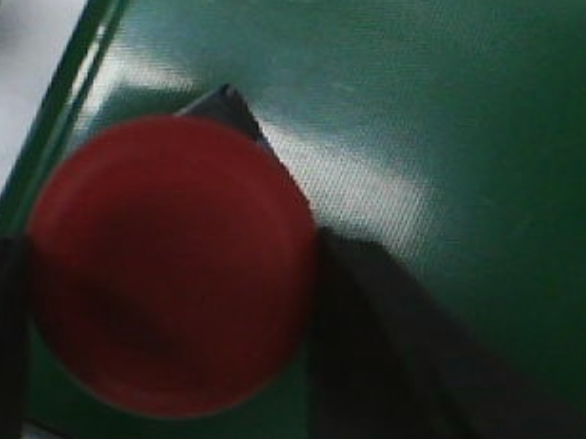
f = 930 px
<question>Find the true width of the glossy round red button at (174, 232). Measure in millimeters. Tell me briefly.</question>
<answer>Measured across, the glossy round red button at (174, 232) comes to 37 millimeters.</answer>
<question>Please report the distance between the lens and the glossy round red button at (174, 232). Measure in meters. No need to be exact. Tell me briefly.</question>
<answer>The depth of the glossy round red button at (174, 232) is 0.12 meters.</answer>
